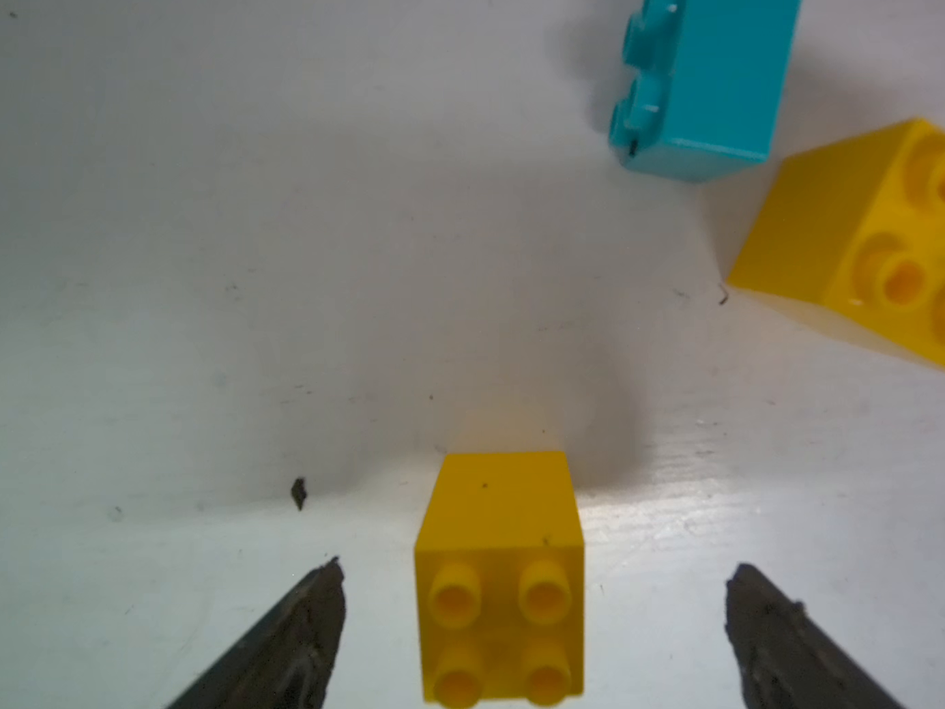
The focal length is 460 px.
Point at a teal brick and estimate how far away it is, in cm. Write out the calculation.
Location: (709, 55)
Endpoints: (627, 28), (788, 62)
Apparent span = √((788 − 627)² + (62 − 28)²) = 165 px
Real span ≈ 3.1 cm
Distance = focal length × real span / apparent span = 460 × 3.1 / 165 = 8.6 cm
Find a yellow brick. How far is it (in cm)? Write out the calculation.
Location: (499, 587)
Endpoints: (416, 584), (584, 578)
Apparent span = √((584 − 416)² + (584 − 578)²) = 168 px
Real span ≈ 3.1 cm
Distance = focal length × real span / apparent span = 460 × 3.1 / 168 = 8.5 cm
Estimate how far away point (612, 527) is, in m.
0.128
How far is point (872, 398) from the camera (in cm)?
12.2
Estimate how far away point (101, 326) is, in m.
0.113
